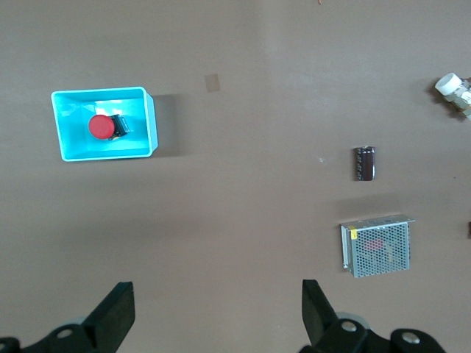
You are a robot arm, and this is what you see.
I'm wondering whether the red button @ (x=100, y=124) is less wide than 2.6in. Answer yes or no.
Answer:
Yes
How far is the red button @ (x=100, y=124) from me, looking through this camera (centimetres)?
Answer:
43.8cm
